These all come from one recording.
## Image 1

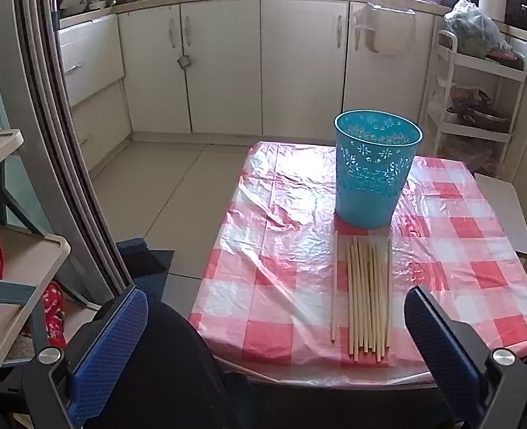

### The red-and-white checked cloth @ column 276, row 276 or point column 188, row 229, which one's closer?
red-and-white checked cloth @ column 276, row 276

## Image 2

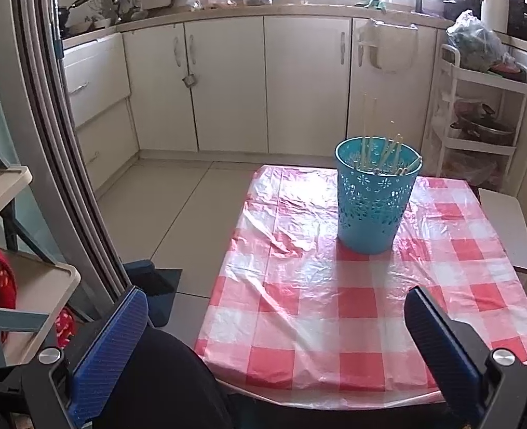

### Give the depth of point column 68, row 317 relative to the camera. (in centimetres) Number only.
45.5

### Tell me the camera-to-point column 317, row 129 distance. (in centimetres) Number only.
147.4

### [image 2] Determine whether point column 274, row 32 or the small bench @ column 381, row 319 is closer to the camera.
small bench @ column 381, row 319

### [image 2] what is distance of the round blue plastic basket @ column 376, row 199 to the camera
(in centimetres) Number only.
45.9

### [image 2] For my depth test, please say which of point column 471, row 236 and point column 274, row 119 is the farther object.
point column 274, row 119

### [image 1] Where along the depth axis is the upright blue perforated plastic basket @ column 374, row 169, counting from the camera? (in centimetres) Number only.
45.1

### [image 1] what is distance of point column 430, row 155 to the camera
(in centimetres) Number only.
127.4

